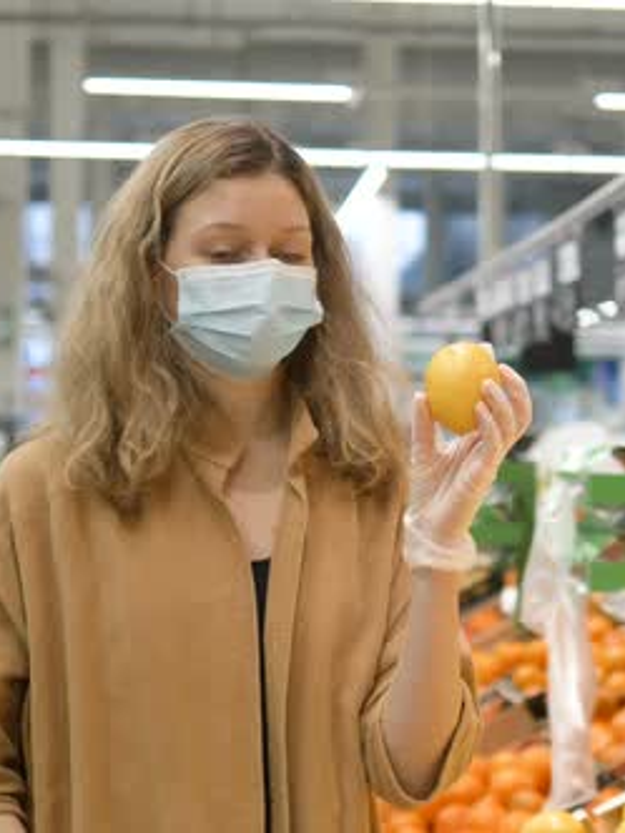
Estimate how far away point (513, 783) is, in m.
3.527
